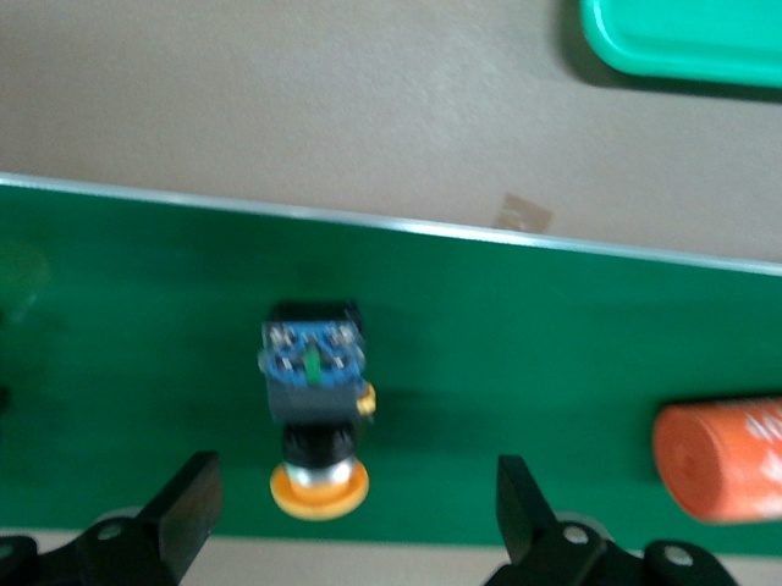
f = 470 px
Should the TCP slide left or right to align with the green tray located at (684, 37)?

From what I can see, right.

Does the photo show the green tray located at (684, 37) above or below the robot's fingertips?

The green tray located at (684, 37) appears above the robot's fingertips in the photo.

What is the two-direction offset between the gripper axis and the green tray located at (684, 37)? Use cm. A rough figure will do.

The gripper should go 16 cm right and 18 cm up.

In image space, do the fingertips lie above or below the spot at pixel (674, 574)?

The fingertips appear above the spot at pixel (674, 574) in the image.

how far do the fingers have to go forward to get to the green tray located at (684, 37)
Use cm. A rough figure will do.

9 cm or so.

